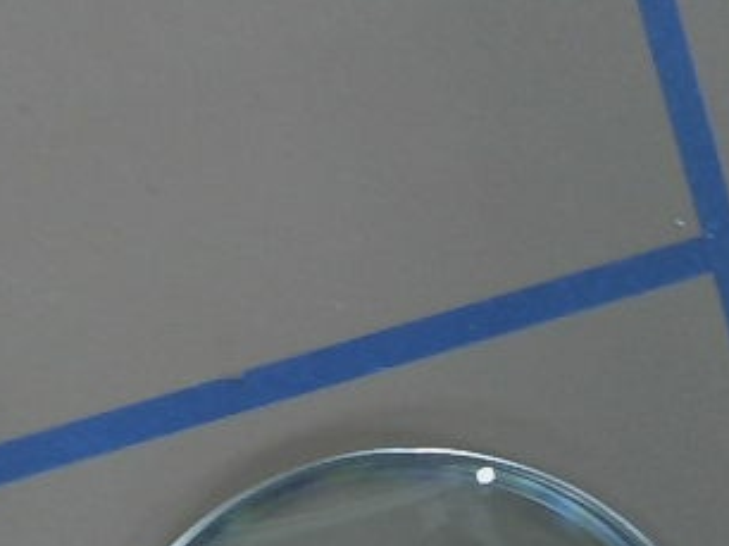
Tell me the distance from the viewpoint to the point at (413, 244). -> Looks like 28.6 centimetres.
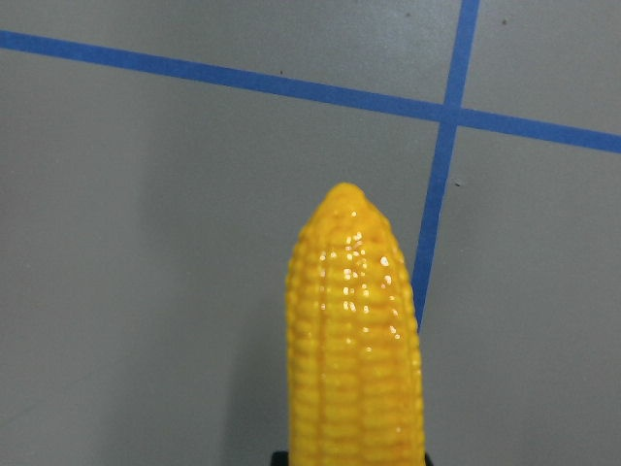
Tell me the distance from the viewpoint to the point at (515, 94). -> Looks like 25.5 centimetres.
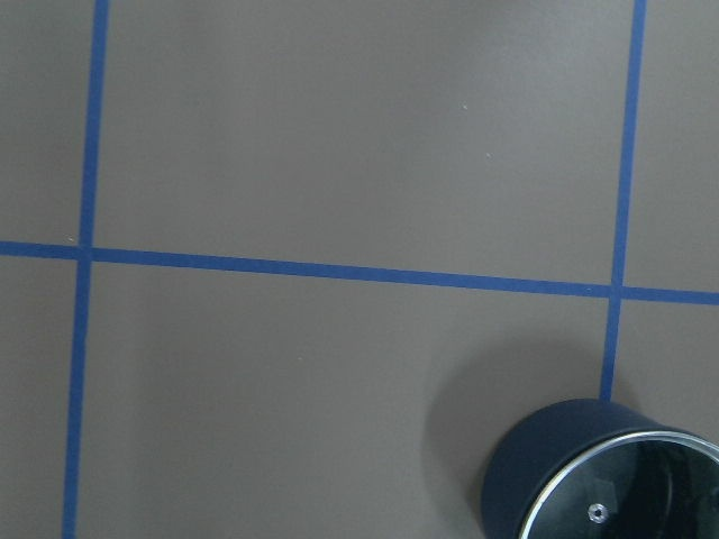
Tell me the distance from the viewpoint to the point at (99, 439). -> Looks like 38.3 centimetres.
